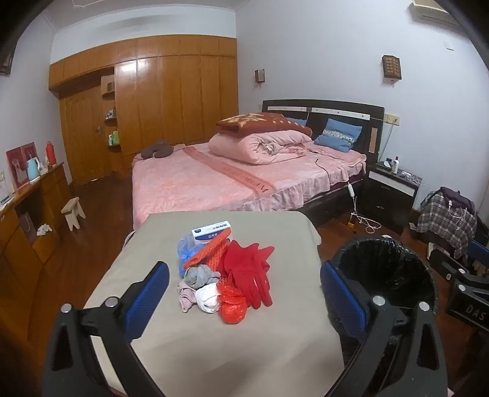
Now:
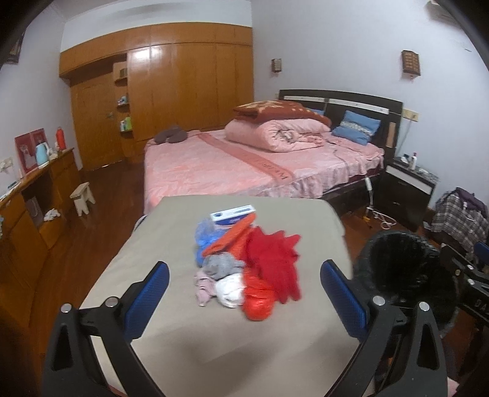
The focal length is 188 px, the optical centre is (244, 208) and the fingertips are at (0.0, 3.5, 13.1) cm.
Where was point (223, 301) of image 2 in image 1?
[202, 307]
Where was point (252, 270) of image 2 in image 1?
[227, 280]
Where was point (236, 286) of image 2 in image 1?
[213, 294]
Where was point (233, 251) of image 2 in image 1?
[210, 263]
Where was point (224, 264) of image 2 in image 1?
[201, 275]
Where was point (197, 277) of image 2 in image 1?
[180, 287]
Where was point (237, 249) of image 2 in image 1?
[214, 261]
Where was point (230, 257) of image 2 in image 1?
[207, 269]
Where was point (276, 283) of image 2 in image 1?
[248, 291]
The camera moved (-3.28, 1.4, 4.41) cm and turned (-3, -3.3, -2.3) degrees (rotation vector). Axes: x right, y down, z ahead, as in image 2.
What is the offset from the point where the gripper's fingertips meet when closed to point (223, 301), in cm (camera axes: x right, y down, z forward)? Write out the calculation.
Match in image 1: (202, 307)
Lens distortion: too large to triangulate
Depth ≈ 27.7 cm
Right of the camera ≈ -3.5 cm
Down from the camera ≈ 15.2 cm
From the fingertips = (right, down, depth) − fingertips = (-3.5, 15.2, 27.7) − (0.0, 3.5, 13.1) = (-3.5, 11.7, 14.6) cm
Between the fingers? no
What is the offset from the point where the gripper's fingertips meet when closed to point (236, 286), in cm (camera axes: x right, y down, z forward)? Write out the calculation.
Match in image 1: (213, 294)
Lens distortion: too large to triangulate
Depth ≈ 27.6 cm
Right of the camera ≈ -1.2 cm
Down from the camera ≈ 12.3 cm
From the fingertips = (right, down, depth) − fingertips = (-1.2, 12.3, 27.6) − (0.0, 3.5, 13.1) = (-1.2, 8.8, 14.5) cm
Between the fingers? no
